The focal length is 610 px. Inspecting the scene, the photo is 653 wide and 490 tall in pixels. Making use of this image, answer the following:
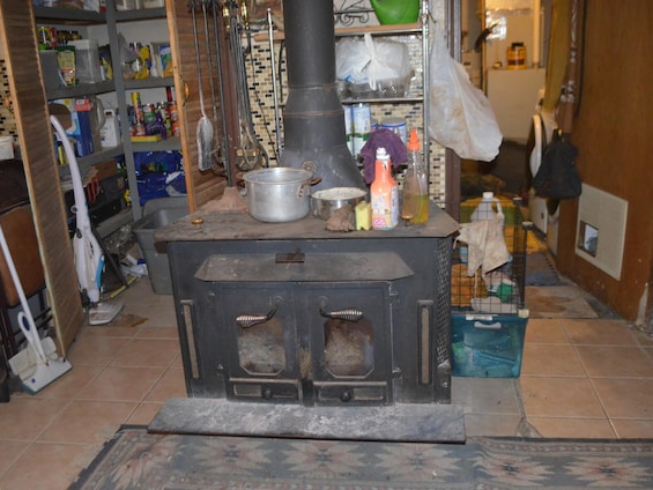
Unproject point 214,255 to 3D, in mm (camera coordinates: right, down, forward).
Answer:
(-383, 37, 2091)

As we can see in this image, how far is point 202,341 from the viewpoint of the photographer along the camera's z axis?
2.18m

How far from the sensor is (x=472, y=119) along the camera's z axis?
8.79 ft

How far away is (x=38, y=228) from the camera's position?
105 inches

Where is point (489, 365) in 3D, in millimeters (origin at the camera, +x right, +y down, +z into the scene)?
(669, 496, 2502)

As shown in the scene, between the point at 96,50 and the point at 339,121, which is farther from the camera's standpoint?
the point at 96,50

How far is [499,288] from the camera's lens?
262 cm

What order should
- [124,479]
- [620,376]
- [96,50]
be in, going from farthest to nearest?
[96,50] > [620,376] > [124,479]

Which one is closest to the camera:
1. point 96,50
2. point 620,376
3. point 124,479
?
point 124,479

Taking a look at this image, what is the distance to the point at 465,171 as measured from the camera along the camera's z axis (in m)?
6.06

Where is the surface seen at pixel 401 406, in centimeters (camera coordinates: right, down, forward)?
(26, 56, 214)

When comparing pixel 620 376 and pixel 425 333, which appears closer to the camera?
pixel 425 333

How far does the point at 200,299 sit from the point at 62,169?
5.31 feet

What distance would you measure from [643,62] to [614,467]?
179 centimetres

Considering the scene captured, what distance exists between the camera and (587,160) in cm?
328

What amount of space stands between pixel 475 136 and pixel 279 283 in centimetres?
120

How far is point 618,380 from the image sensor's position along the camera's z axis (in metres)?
2.46

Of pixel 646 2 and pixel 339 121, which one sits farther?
pixel 646 2

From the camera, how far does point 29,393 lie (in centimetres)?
257

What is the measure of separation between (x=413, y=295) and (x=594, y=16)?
2042mm

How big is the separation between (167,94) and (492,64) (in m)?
3.44

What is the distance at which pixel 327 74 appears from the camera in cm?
222

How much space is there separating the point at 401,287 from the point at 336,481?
660mm
